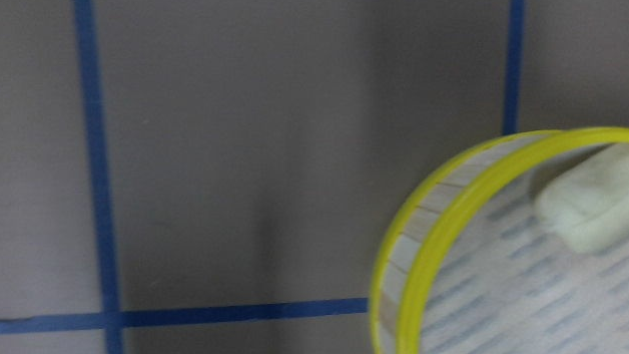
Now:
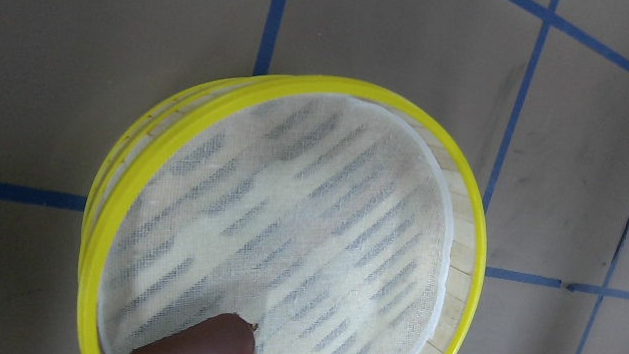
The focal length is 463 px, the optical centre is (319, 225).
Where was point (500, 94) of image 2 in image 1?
out of view
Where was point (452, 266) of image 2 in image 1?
out of view
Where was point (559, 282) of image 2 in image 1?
out of view
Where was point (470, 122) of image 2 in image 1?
out of view
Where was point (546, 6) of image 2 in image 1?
out of view
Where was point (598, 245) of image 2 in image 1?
out of view
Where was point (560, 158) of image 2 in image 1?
out of view
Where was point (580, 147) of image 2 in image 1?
out of view
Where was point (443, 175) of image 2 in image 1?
out of view
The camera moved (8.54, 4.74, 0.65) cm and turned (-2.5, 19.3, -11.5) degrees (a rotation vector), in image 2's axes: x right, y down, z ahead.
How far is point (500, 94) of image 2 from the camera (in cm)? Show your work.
Same point in image 1: out of view, so can't triangulate
Depth ≈ 41.0 cm
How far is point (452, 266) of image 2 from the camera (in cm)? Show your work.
Same point in image 1: out of view, so can't triangulate
Depth ≈ 29.6 cm
